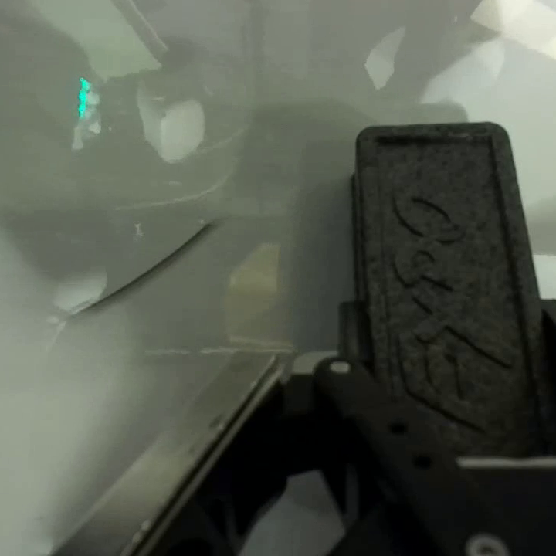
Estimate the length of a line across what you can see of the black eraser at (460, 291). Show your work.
Physical span ≈ 4.5 cm
Edges: (365, 308), (535, 279)
Apparent span = √((535 − 365)² + (308 − 279)²) = 172 px
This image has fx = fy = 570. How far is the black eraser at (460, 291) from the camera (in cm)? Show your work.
Distance from the camera = focal length × physical span ÷ apparent span = 570 × 4.5 ÷ 172 = 14.9 cm
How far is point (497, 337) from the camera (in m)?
0.143
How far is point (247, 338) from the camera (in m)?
0.174
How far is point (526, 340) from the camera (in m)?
0.141
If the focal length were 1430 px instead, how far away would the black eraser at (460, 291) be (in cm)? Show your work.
Distance from the camera = focal length × physical span ÷ apparent span = 1430 × 4.5 ÷ 172 = 37.4 cm
